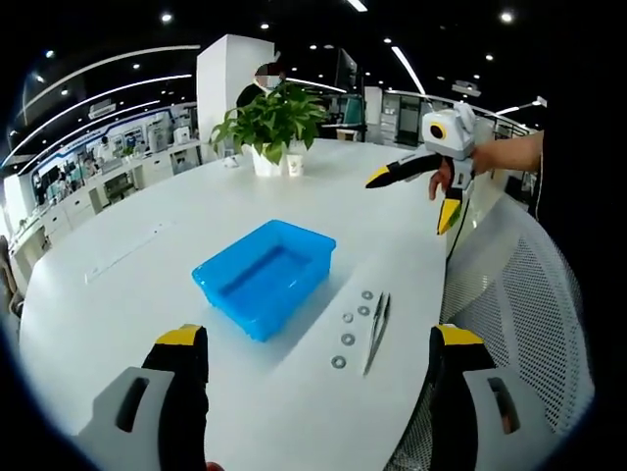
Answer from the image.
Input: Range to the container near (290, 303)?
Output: Around 23.0 centimetres.
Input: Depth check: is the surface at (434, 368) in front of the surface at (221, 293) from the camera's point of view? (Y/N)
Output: Y.
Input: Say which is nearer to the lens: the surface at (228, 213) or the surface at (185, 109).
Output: The surface at (228, 213).
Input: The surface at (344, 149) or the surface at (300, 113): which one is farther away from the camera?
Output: The surface at (344, 149).
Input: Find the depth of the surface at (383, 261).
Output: Around 33.0 centimetres.
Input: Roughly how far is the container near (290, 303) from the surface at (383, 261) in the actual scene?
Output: Around 17.7 centimetres.
